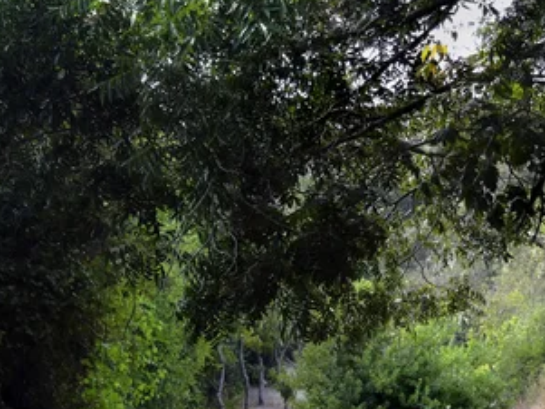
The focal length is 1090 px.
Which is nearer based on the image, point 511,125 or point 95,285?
point 511,125

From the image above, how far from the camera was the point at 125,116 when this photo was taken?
9456 mm

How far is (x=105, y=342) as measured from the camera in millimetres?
13251

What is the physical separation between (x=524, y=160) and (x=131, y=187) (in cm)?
345

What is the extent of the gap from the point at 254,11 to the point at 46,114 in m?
2.97

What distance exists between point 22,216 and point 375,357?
1270 centimetres

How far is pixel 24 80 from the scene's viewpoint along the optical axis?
9551 millimetres

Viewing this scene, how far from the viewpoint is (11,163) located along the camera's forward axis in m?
9.69

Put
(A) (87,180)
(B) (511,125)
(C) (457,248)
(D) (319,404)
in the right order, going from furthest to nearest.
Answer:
(D) (319,404) > (C) (457,248) > (A) (87,180) > (B) (511,125)

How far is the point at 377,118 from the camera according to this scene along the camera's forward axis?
9.67m

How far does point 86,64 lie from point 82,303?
3246 millimetres

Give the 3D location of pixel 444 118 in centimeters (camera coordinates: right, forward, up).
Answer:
(161, 1012, 80)

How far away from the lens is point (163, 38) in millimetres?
7867

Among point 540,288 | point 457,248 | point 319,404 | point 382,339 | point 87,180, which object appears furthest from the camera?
point 540,288

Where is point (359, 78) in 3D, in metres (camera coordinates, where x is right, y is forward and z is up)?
(0.77, 9.64, 1.11)

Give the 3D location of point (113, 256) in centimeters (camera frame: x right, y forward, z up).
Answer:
(-154, 1060, -50)

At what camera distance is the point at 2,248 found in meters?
10.8

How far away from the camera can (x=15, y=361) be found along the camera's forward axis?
11419 mm

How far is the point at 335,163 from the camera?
991 cm

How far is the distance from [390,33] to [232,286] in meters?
2.53

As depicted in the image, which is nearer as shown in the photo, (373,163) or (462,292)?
(373,163)

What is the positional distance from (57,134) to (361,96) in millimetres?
2705
